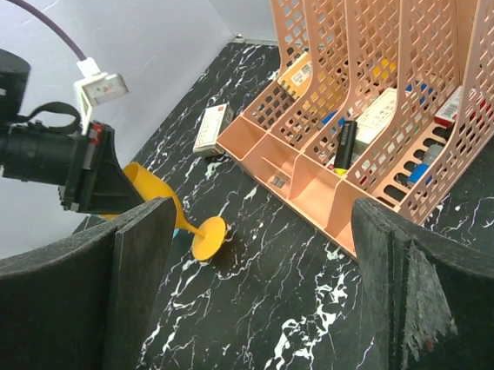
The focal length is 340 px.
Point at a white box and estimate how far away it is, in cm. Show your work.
Location: (217, 117)
Edge pixels: (206, 156), (221, 105)
Size in the image = sqrt((221 - 206)**2 + (156 - 105)**2) = 53 px
Actual size ~ 11.5 cm
Distance = focal length * actual size / size in the image = 340 * 11.5 / 53 = 73.8 cm
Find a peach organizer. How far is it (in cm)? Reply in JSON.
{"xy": [433, 23], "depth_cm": 40.6}
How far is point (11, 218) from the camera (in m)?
0.71
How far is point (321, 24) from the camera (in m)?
0.51
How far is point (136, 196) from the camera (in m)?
0.41
